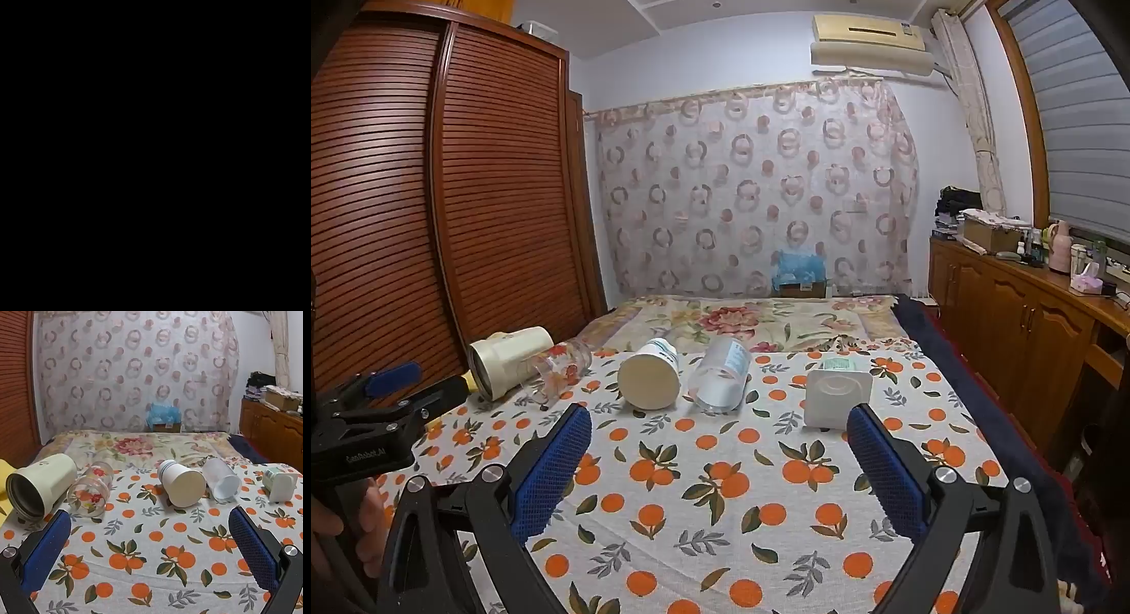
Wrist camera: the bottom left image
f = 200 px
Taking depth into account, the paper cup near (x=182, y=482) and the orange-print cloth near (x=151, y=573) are 0.154 metres apart.
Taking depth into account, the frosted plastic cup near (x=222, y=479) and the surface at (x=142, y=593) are 0.232 metres apart.
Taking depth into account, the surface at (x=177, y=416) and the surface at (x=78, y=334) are 1.481 metres apart.
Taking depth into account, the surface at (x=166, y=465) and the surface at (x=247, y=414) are 2.185 metres apart.
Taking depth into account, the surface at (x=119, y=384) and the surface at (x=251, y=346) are 1.723 metres apart.
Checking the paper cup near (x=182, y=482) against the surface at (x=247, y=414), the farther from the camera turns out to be the surface at (x=247, y=414).
